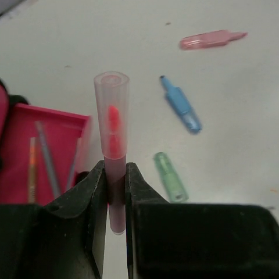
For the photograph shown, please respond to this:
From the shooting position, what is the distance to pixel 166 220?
0.033m

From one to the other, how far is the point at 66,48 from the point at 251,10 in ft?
1.163

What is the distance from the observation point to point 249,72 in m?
0.406

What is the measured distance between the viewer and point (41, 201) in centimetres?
29.6

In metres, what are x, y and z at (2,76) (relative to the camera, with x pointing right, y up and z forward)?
(-0.263, 0.122, 0.422)

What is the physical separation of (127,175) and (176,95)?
0.294 meters

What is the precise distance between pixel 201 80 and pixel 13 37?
0.377 m

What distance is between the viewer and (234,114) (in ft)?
1.282

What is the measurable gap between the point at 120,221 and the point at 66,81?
1.098 ft

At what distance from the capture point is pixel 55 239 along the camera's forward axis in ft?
0.161

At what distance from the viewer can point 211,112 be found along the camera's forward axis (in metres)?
0.393

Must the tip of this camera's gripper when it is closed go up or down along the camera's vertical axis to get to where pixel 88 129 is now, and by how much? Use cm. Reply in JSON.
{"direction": "up", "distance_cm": 3.2}

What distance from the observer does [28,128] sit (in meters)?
0.314

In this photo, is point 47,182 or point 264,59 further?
point 264,59

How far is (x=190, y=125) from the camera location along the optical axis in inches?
14.94

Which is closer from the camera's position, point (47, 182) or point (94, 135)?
point (47, 182)

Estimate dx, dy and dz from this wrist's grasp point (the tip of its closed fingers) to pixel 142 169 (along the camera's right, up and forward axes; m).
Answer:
(0.019, -0.031, 0.224)

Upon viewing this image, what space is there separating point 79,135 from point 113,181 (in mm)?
200

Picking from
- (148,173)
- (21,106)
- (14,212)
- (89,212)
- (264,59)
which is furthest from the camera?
(264,59)

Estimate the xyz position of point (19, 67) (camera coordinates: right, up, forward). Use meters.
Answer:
(-0.231, 0.139, 0.425)

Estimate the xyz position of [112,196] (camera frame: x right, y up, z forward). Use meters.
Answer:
(-0.016, -0.034, 0.134)

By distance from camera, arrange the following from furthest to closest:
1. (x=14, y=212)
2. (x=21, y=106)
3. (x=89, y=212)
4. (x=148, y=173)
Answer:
(x=148, y=173)
(x=21, y=106)
(x=89, y=212)
(x=14, y=212)

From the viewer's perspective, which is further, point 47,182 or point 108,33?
point 108,33

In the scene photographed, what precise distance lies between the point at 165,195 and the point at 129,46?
277 mm

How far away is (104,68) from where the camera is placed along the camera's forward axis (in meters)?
0.418

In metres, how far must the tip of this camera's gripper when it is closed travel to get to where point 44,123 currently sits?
0.209

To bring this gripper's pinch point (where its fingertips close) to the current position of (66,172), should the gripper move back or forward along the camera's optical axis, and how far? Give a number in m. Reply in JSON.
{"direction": "forward", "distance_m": 0.155}
